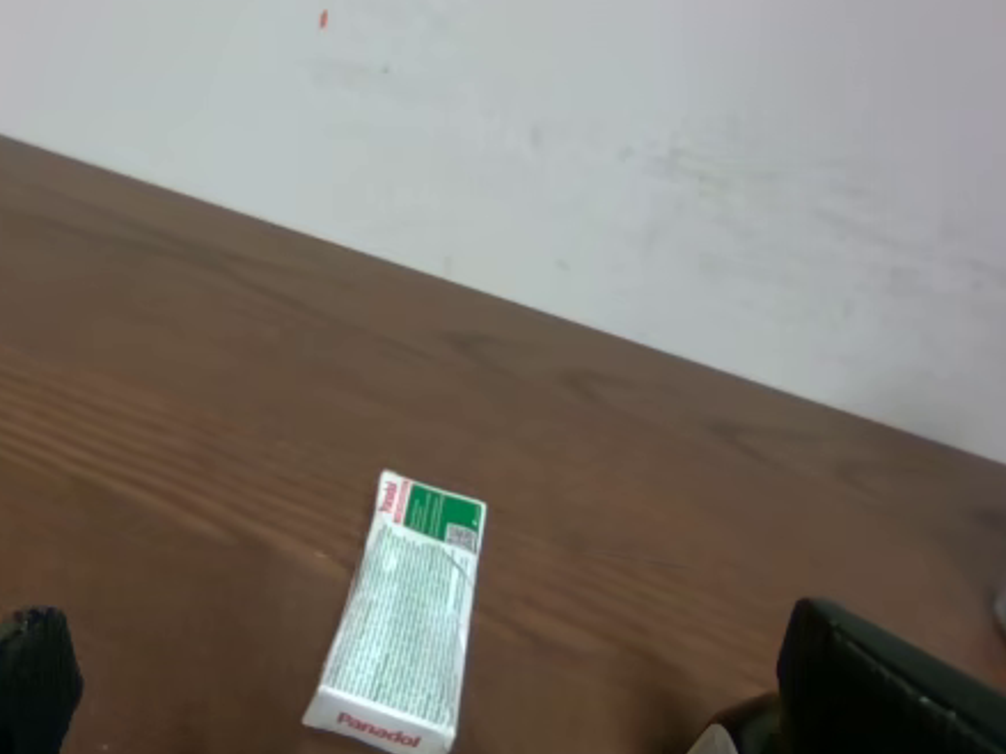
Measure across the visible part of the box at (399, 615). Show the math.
Real span: about 4.6 cm
Edges: (349, 599), (467, 637)
Span in the image = sqrt((467 - 349)^2 + (637 - 599)^2) = 124 px
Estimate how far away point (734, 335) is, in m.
0.591
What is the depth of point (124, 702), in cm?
25.3
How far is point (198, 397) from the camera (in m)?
0.405
